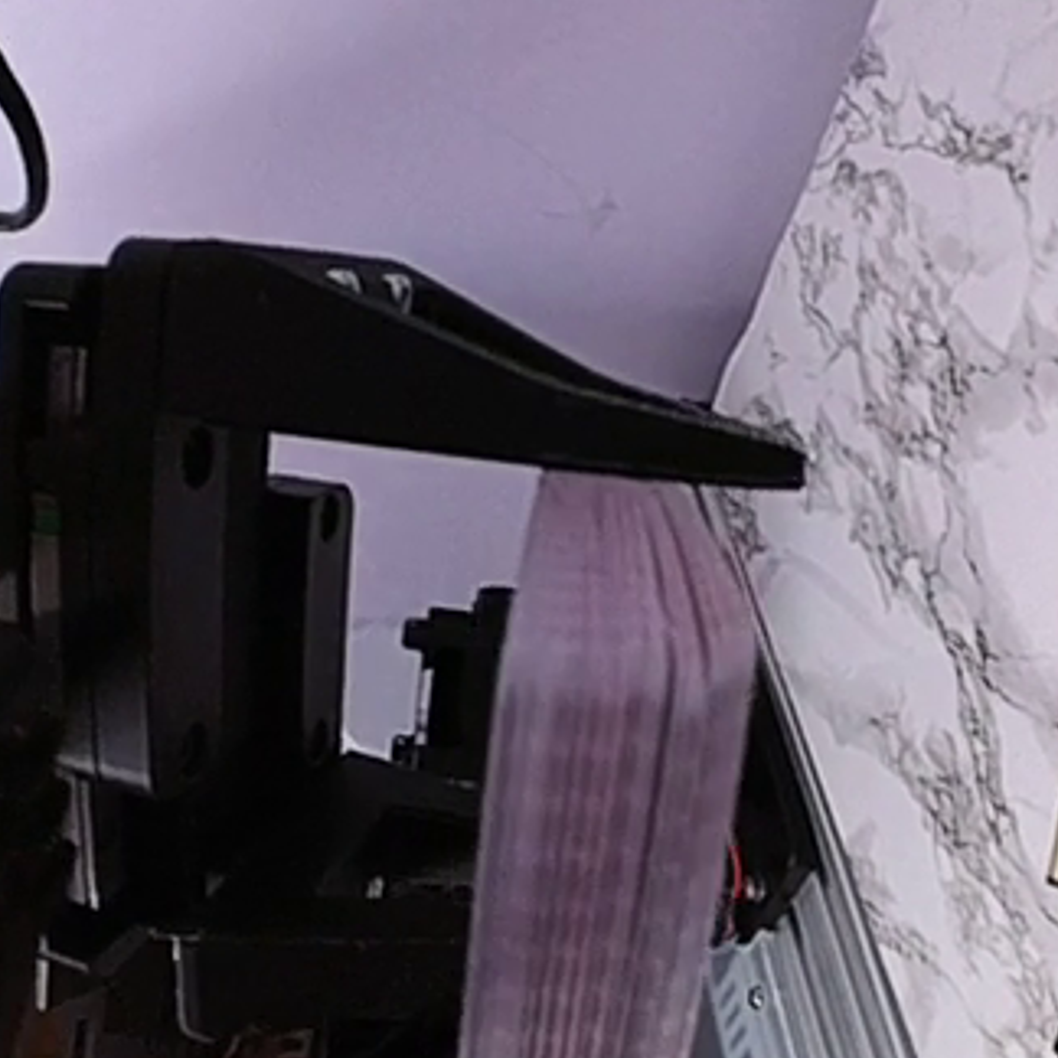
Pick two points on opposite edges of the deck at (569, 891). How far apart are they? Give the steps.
Actual size ≈ 1.8 cm
Edges: (474, 880), (724, 911)
Apparent size = sqrt((724 - 474)^2 + (911 - 880)^2) = 252 px
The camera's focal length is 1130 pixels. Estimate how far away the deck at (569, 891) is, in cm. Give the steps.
Depth = focal length * actual size / apparent size = 1130 * 1.8 / 252 = 8.1 cm
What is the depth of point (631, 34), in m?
0.526
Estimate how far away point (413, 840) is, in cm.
17.7
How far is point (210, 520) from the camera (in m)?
0.140
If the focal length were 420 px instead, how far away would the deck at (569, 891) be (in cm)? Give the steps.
Depth = focal length * actual size / apparent size = 420 * 1.8 / 252 = 3.0 cm
